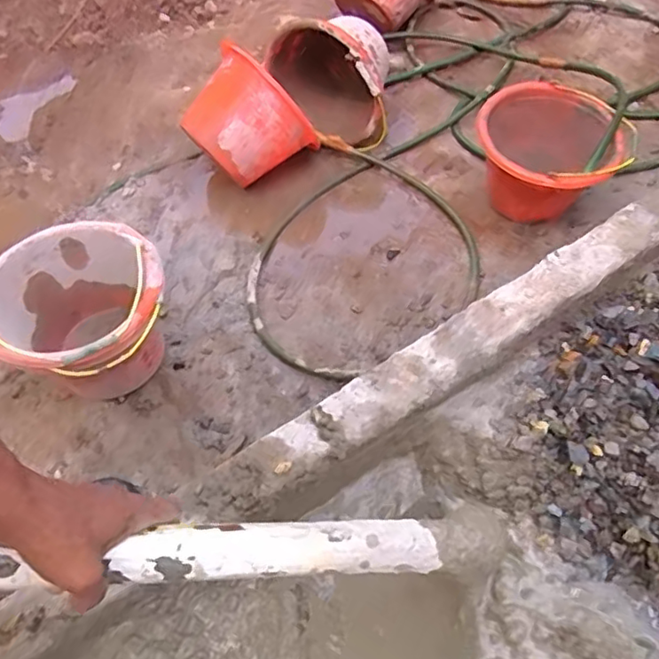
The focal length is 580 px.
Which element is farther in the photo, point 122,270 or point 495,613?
point 122,270

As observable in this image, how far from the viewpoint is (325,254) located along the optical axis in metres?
1.18

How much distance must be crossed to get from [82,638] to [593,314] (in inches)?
31.95

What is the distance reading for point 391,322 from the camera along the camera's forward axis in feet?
3.53

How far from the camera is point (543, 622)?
0.70m

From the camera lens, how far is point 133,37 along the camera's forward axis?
1553mm

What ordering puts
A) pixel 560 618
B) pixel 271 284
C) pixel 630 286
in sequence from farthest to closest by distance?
pixel 271 284
pixel 630 286
pixel 560 618

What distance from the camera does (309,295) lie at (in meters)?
1.12

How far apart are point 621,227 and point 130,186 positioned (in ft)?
3.17

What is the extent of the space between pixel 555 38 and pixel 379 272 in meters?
0.87

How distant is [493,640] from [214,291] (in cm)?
75.4

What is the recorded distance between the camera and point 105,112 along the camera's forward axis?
139.2 cm

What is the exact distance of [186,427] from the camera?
3.252 feet

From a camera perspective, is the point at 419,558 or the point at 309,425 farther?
the point at 309,425

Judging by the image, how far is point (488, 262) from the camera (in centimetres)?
110.7

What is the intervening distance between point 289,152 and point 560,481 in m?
0.80

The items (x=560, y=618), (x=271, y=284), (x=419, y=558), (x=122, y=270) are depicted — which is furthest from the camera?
(x=271, y=284)

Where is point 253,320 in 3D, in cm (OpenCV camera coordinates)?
(-13.7, -1.6, 107.9)

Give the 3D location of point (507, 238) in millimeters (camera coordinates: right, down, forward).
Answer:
(360, -184, 1142)

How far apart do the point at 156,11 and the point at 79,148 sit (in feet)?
1.71

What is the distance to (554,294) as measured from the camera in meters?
0.83

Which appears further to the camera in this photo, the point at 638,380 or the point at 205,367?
the point at 205,367

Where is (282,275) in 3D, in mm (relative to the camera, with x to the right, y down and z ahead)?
(-90, -107, 1152)
